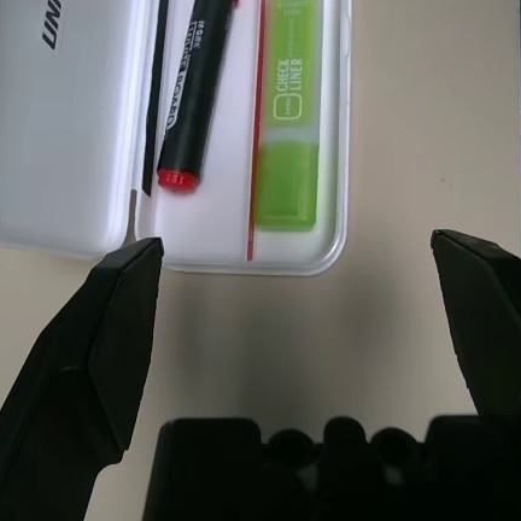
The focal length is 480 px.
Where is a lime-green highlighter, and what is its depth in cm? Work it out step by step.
Location: (290, 134)
Edges: (261, 107), (320, 109)
Span in the image = √((320 - 261)² + (109 - 107)²) = 59 px
Actual span ≈ 2.4 cm
Depth = focal length × actual span / span in the image = 480 × 2.4 / 59 = 19.5 cm
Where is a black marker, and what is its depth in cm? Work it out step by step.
Location: (182, 153)
Edges: (181, 61), (219, 69)
Span in the image = √((219 - 181)² + (69 - 61)²) = 39 px
Actual span ≈ 1.7 cm
Depth = focal length × actual span / span in the image = 480 × 1.7 / 39 = 20.9 cm
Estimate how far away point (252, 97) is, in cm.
20.7
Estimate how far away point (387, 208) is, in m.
0.193
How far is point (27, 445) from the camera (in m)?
0.066
